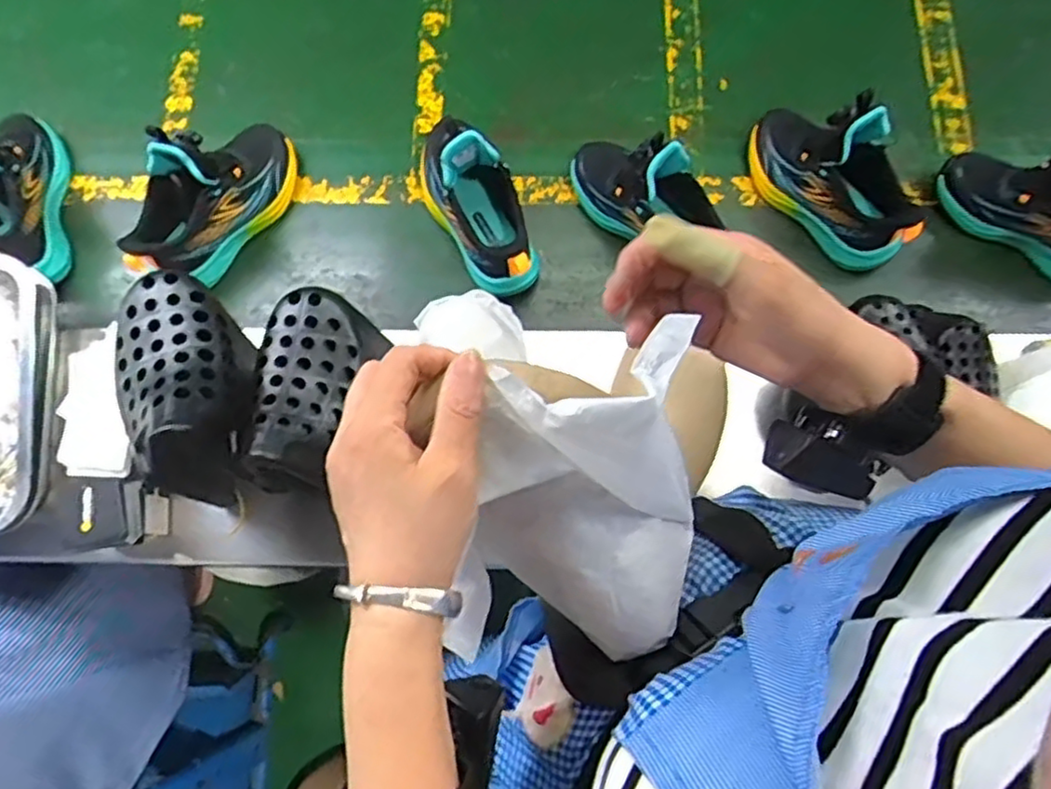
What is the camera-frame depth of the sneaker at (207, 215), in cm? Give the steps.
Edges: (125, 264), (291, 141)
Physical size across the view: about 21.2 cm
Apparent size = sqrt((291 - 125)^2 + (264 - 141)^2) = 207 px
Focal length: about 680 px
Distance from the camera = focal length * physical size / apparent size = 680 * 21.2 / 207 = 69.6 cm
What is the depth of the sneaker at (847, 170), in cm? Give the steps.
Edges: (788, 109), (846, 271)
Physical size across the view: about 17.4 cm
Apparent size = sqrt((846 - 788)^2 + (271 - 109)^2) = 172 px
Distance from the camera = focal length * physical size / apparent size = 680 * 17.4 / 172 = 68.8 cm
